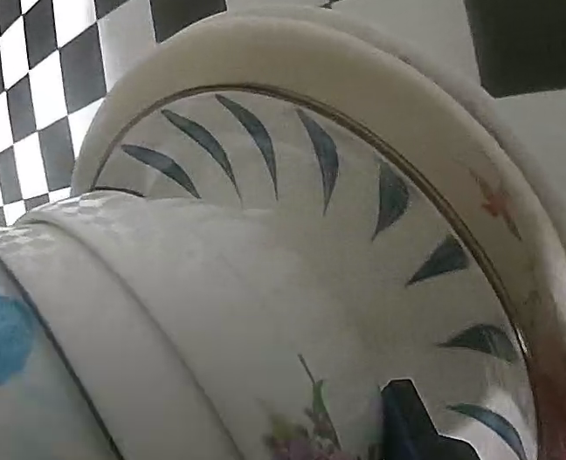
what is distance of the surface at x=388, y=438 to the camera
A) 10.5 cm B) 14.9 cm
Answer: A
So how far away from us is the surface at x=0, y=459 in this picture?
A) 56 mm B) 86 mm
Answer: A
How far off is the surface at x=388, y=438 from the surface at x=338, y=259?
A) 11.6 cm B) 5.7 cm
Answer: B
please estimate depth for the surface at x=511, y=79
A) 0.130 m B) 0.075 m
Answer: A
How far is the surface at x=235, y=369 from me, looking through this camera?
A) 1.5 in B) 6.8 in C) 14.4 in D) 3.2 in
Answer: D
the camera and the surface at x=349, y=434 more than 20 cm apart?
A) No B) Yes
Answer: A
